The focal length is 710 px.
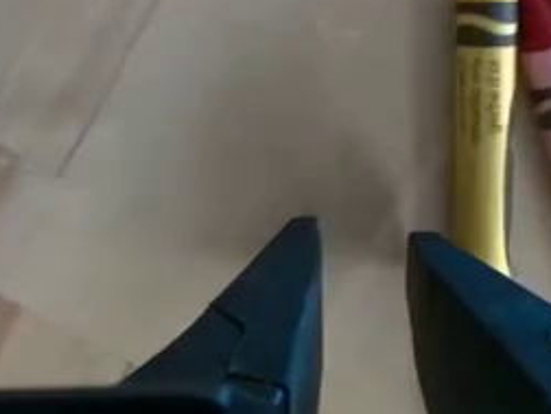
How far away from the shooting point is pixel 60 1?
104 mm

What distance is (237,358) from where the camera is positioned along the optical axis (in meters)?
0.068

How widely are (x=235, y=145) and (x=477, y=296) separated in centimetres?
4.5

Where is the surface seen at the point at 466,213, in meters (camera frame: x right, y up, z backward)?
(0.029, -0.001, -0.107)

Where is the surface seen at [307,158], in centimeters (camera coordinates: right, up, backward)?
(0.5, 0.8, -11.0)

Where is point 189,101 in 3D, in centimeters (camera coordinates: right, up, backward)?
(-1.3, 1.6, -10.8)

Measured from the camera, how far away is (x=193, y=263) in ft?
0.375

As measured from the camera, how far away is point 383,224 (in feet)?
0.369

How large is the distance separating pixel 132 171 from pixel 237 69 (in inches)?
0.89

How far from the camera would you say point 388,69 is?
0.349ft

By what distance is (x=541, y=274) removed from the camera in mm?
114

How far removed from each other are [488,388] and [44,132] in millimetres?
73

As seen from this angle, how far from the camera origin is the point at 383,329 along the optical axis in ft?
0.384

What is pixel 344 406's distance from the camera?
0.395 feet

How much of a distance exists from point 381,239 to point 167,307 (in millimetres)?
36

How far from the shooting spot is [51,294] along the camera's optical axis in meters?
0.115

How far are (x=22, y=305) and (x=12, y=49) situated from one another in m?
0.040

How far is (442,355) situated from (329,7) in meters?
0.052
